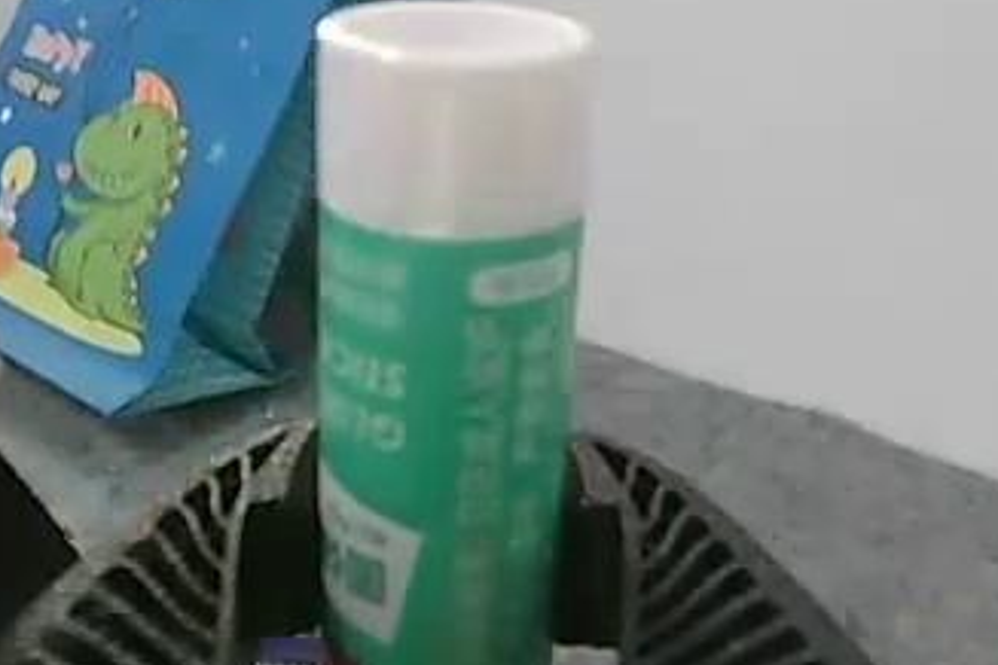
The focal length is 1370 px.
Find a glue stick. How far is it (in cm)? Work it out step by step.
Position in the image: (450, 352)
Edge pixels: (321, 465), (563, 465)
Span in pixels = 563 - 321 = 242 px
True span ≈ 2.0 cm
Distance from the camera = focal length * true span / span in pixels = 1370 * 2.0 / 242 = 11.3 cm
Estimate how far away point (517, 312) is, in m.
0.105
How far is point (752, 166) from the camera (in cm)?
49.5
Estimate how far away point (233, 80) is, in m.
0.534
